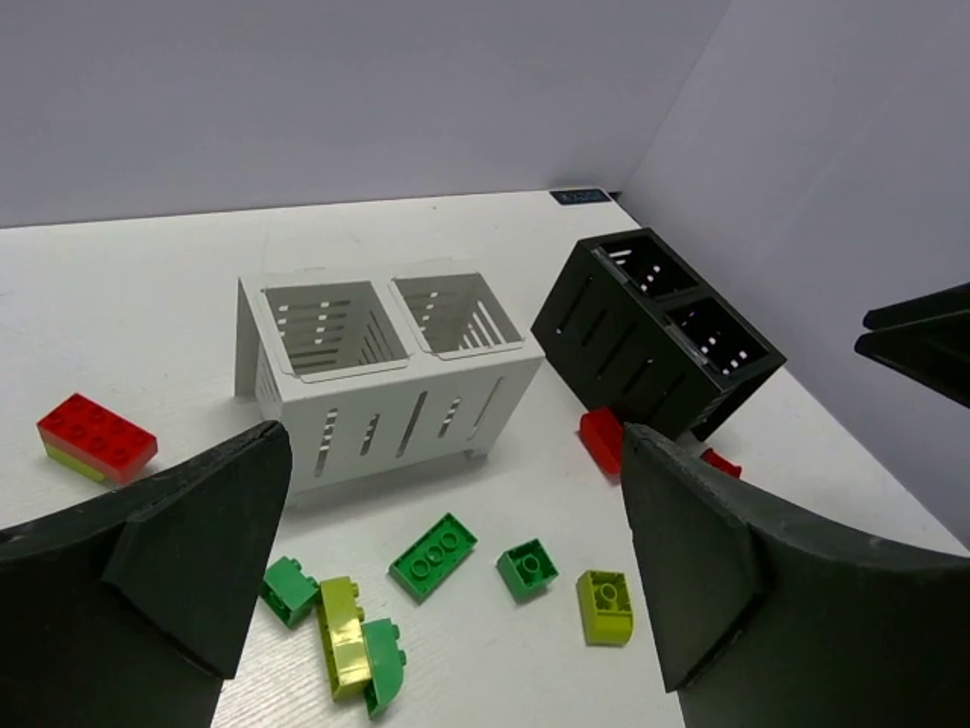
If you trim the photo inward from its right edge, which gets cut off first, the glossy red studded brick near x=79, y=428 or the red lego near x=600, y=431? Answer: the red lego
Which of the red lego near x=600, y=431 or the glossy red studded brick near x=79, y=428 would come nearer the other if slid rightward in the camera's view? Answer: the glossy red studded brick
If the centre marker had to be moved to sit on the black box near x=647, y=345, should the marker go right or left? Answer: right
